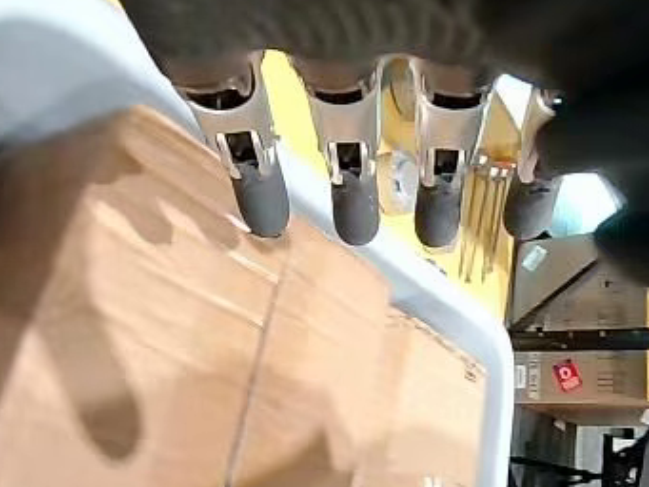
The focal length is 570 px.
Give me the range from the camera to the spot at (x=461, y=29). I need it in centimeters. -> Close to 7 cm.
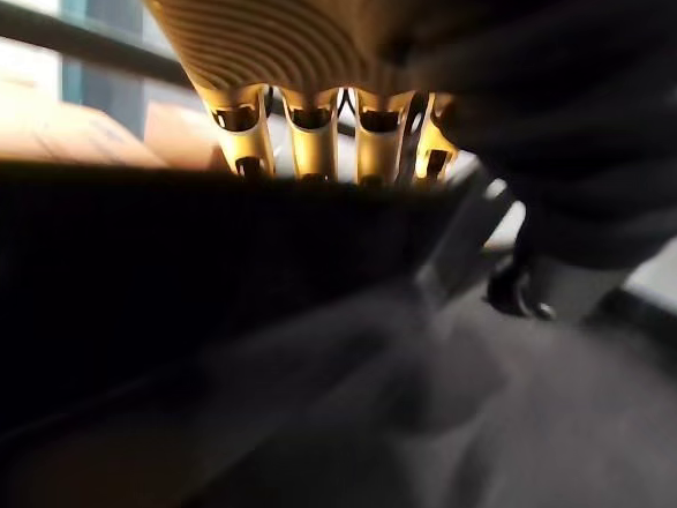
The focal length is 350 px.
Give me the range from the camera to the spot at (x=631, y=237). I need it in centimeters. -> Close to 7 cm.
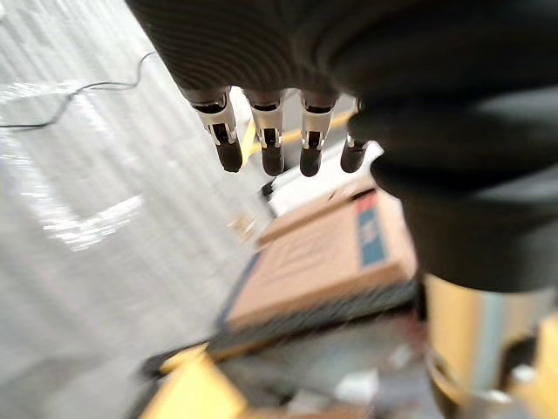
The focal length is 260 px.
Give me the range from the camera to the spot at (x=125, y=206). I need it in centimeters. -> Close to 72 cm.
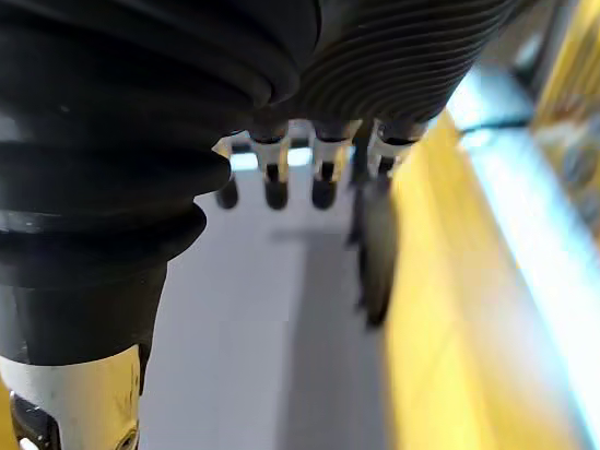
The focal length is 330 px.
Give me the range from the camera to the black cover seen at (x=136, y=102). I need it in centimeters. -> Close to 5 cm.
